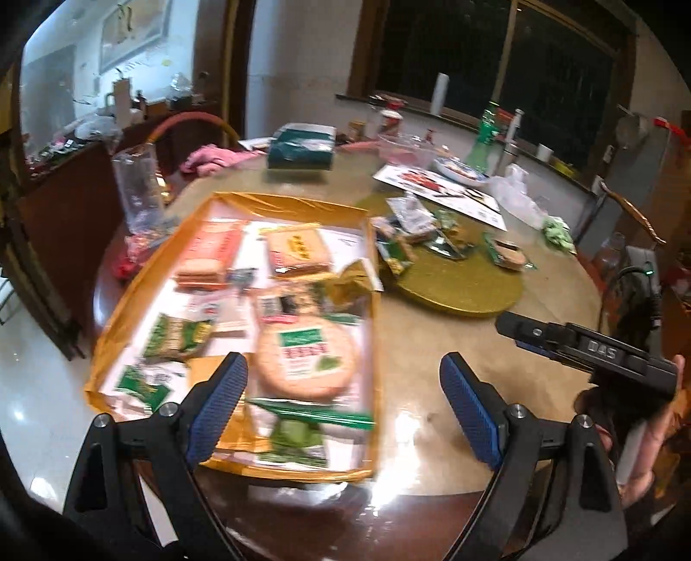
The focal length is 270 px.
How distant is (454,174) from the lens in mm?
653

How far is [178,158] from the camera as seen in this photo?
1140 millimetres

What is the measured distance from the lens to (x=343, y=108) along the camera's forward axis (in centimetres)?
149.0

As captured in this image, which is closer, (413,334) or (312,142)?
(413,334)

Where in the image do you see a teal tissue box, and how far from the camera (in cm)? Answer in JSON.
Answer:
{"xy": [302, 147], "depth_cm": 50.3}

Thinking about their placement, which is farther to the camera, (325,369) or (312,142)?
(312,142)

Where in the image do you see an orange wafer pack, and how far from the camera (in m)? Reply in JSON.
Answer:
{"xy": [210, 253], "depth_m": 0.268}

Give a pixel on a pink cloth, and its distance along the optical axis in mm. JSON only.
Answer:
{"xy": [212, 158], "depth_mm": 549}

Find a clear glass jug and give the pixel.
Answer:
(138, 190)

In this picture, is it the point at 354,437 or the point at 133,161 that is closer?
the point at 354,437

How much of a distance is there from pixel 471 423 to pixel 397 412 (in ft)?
0.57

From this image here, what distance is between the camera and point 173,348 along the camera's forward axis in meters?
0.18

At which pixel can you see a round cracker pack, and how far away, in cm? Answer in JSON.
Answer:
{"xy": [307, 358], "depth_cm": 18.1}

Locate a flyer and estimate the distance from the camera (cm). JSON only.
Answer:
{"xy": [436, 190], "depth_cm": 57.8}

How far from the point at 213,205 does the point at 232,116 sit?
5.379ft

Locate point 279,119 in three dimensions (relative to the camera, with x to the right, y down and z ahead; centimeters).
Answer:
(-46.4, -122.0, 164.6)

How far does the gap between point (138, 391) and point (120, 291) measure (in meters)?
0.21

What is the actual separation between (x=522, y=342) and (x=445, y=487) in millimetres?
156

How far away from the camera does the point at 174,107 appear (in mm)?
957

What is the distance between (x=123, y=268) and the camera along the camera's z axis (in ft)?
0.91

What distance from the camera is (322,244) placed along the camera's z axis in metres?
0.32

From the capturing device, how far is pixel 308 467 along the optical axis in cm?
15.7

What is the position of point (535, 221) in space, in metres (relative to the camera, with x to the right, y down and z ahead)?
(0.515, -0.171, 0.560)
